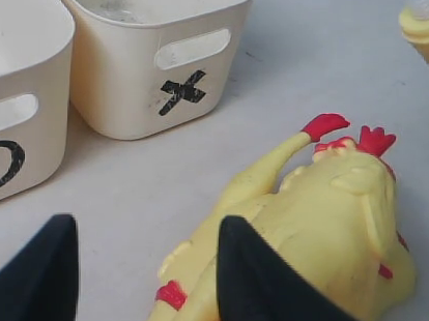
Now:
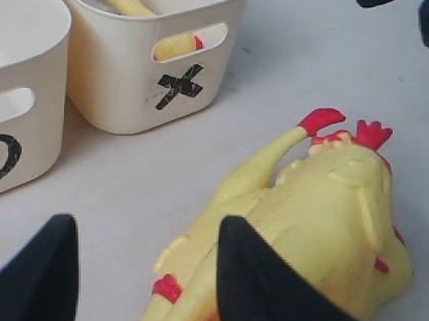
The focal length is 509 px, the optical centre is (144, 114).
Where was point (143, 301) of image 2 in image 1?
[147, 308]
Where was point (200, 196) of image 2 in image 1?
[203, 201]
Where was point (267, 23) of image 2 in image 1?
[270, 28]
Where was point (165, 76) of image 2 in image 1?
[168, 82]
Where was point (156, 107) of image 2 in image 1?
[159, 112]
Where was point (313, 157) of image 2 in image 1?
[317, 164]
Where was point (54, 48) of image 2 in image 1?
[57, 54]
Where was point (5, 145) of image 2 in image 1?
[9, 151]
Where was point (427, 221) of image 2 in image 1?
out of view
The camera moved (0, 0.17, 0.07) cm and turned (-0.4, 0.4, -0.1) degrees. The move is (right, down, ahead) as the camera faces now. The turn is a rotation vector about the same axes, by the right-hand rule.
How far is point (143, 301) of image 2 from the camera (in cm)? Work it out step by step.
Same point in image 1: (147, 308)
Lens distortion: small
Without the rotation = (147, 308) rotated by (0.4, -0.4, 0.1) degrees = (143, 304)
Shift in y = 304 − 301 = 3 px, too small to triangulate
Depth ≈ 37.7 cm
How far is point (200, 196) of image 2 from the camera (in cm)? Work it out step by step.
Same point in image 1: (203, 201)
Lens distortion: small
Without the rotation = (203, 201) rotated by (0.4, -0.4, 0.1) degrees = (199, 197)
Shift in x = 199 − 200 = -1 px, too small to triangulate
Depth ≈ 45.5 cm
